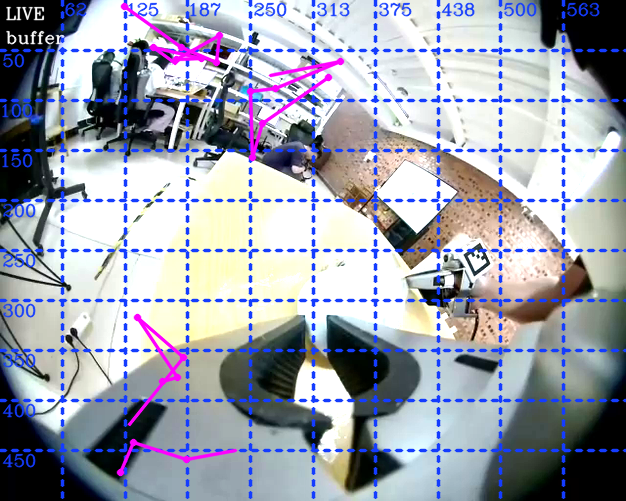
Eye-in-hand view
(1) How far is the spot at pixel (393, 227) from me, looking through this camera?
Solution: 230 centimeters
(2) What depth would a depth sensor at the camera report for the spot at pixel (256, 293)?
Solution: 11 centimeters
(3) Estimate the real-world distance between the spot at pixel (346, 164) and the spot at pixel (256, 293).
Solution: 492 centimeters
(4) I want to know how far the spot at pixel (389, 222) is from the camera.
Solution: 236 centimeters
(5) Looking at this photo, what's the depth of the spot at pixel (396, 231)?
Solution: 224 centimeters
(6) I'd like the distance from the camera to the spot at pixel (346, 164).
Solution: 419 centimeters
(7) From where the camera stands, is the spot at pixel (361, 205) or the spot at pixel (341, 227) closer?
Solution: the spot at pixel (341, 227)
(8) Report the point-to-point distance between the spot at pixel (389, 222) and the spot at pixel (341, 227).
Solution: 238 centimeters
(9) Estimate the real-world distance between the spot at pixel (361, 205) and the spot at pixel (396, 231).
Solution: 119 centimeters
